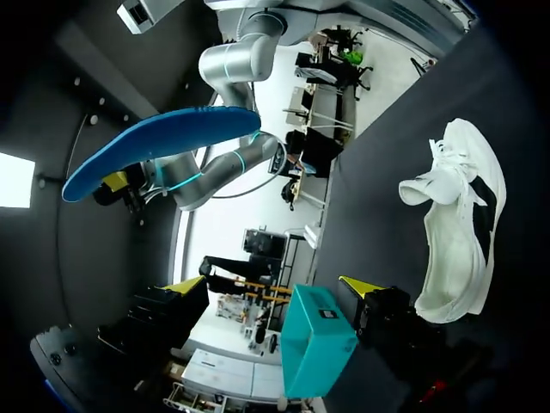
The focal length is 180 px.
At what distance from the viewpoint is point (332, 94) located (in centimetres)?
325.5

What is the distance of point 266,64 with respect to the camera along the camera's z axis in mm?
337

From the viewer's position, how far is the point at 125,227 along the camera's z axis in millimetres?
2218

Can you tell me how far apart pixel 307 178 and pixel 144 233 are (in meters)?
3.179

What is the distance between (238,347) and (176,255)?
2.057 metres

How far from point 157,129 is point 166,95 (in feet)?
11.128

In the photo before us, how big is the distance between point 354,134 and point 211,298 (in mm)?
3956

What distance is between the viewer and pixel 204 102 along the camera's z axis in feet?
9.547

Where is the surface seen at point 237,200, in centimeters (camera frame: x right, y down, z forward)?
(-64.4, -19.5, 320.3)

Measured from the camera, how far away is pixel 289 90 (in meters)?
3.274

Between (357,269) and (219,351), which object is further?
(219,351)

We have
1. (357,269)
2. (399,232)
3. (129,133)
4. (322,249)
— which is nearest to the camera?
(129,133)

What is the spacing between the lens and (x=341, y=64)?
1.982m

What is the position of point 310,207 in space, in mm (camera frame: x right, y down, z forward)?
(661, -57, 3203)

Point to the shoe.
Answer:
(455, 224)

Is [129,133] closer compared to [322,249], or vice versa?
[129,133]

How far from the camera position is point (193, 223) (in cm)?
319.2

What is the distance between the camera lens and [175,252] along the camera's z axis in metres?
2.737
